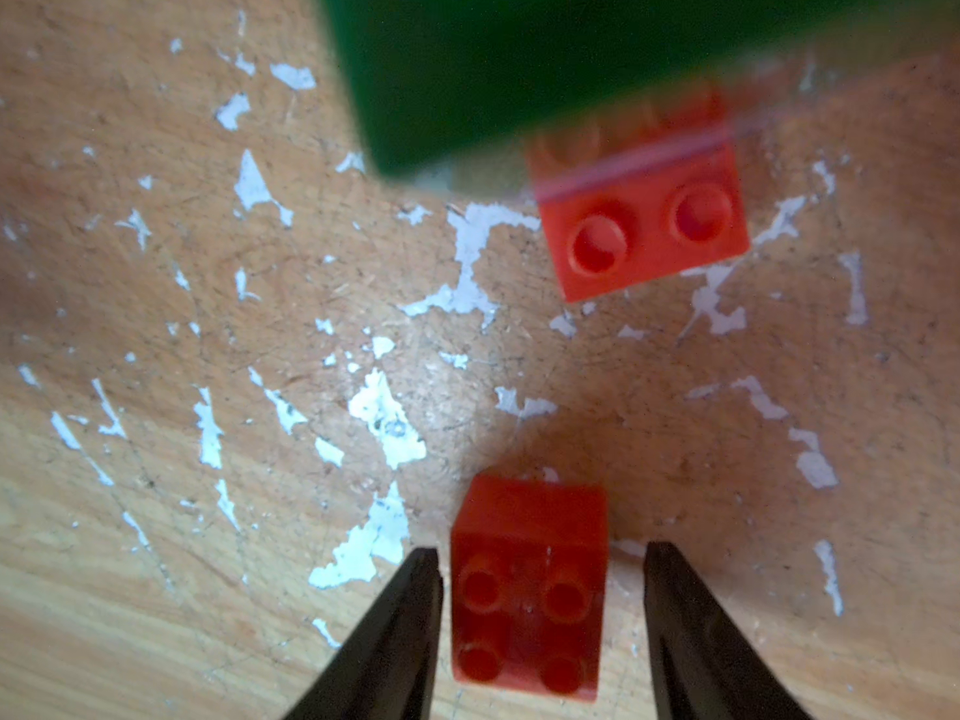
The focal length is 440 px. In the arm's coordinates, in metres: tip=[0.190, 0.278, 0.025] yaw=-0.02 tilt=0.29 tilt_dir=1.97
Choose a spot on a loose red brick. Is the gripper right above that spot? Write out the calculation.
Loose red brick: at (530, 588)
Going straight down, the gripper lands at: (545, 570)
Gap right in the picture ≈ -0.002 m
Gap up in the picture ≈ 0.003 m
Picture right, in the arm's axes = (cos(yaw), sin(yaw)) = (cos(-0.02), sin(-0.02)) = (1.000, -0.020)
Picture up, in the arm's axes = (-sin(yaw), cos(yaw)) = (0.020, 1.000)
Move = gap right · picture right + gap up · picture up = -0.002 · (1.000, -0.020) + 0.003 · (0.020, 1.000) = (-0.002, 0.003) m
New position = tip + move = (0.190, 0.278) + (-0.002, 0.003) = (0.188, 0.281) m
Length of the move = √((-0.002)² + 0.003²) = 0.004 m
Lined up (within 0.02 m)? 0.004 < 0.02, so yes
